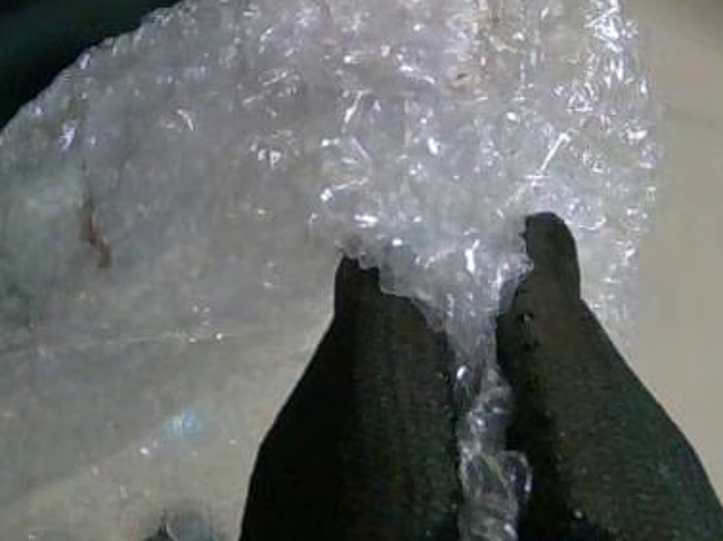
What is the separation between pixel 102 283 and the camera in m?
0.14

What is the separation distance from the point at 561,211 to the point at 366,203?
0.091 feet

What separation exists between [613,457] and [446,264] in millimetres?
31

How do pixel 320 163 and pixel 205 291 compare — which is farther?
pixel 205 291

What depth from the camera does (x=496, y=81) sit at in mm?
104

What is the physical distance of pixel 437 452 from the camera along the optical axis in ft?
0.20

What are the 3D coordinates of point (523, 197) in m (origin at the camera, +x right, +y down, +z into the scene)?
(0.021, -0.009, 0.098)

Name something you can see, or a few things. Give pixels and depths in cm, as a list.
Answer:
- bubble wrap sheet [303, 171]: 10.2 cm

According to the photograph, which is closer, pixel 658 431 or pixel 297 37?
pixel 658 431

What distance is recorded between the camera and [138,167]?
127 millimetres

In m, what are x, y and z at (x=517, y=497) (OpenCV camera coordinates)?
(0.013, 0.018, 0.064)

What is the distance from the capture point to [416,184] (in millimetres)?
94

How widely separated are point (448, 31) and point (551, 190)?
0.087 feet

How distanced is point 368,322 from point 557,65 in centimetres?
5.7

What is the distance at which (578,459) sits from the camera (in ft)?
0.20

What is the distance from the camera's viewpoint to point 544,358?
0.227 ft

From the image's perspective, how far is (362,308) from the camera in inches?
3.13

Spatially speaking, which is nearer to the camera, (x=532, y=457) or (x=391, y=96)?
(x=532, y=457)
